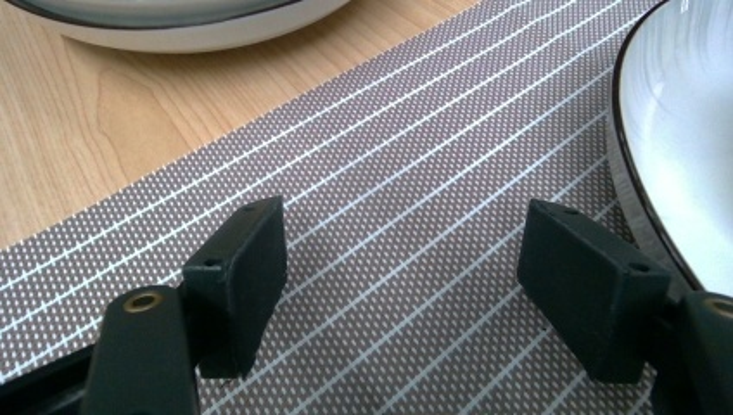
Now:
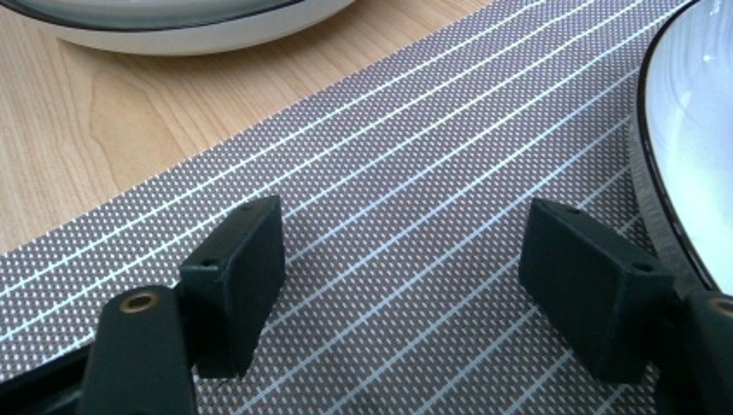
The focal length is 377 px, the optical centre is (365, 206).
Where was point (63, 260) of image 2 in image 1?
[76, 246]
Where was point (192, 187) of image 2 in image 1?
[198, 177]
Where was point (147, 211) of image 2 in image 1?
[156, 200]
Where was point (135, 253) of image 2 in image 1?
[146, 239]
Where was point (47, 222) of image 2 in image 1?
[60, 211]
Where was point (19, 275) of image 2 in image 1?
[36, 261]
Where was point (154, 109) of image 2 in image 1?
[159, 105]
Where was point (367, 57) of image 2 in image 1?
[362, 54]
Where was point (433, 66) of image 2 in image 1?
[425, 62]
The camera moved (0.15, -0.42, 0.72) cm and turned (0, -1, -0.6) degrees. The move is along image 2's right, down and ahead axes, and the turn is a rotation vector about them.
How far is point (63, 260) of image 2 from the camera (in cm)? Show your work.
Match in image 1: (76, 246)
Lens distortion: small
Corrected for the turn = (76, 246) rotated by (0, 1, 0.6) degrees = (86, 243)
Parallax in x = 86 - 63 = 23 px
Pixels from centre = 86 - 365 = -279 px
Depth = (focal length × move right - pixels from centre × move ahead) / parallax = (377 × 0.15 - (-279) × 0.72) / 23 = (56.55 - (-200.88)) / 23 = 257.43 / 23 = 11.2 cm
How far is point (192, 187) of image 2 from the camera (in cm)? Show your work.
Match in image 1: (198, 177)
Lens distortion: small
Corrected for the turn = (198, 177) rotated by (0, 1, 0.6) degrees = (206, 176)
Parallax in x = 206 - 192 = 14 px
Pixels from centre = 206 - 365 = -159 px
Depth = (focal length × move right - pixels from centre × move ahead) / parallax = (377 × 0.15 - (-159) × 0.72) / 14 = (56.55 - (-114.48)) / 14 = 171.03 / 14 = 12.2 cm
